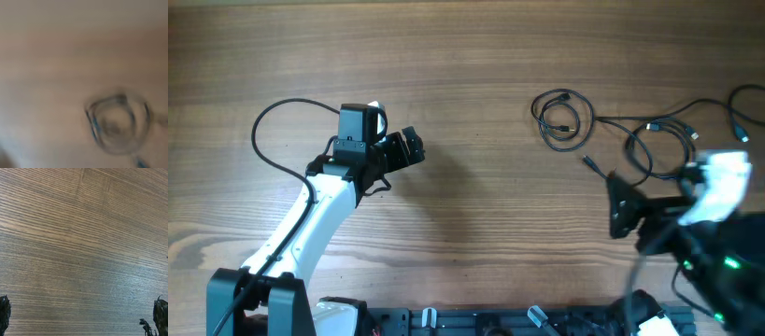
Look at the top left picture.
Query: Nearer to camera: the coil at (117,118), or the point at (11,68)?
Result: coil at (117,118)
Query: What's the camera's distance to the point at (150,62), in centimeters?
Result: 61.9
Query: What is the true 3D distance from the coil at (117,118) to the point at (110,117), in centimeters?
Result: 1.7
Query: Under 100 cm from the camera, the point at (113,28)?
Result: yes
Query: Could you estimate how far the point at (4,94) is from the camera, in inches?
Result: 25.2
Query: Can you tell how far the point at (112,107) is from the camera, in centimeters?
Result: 55.3
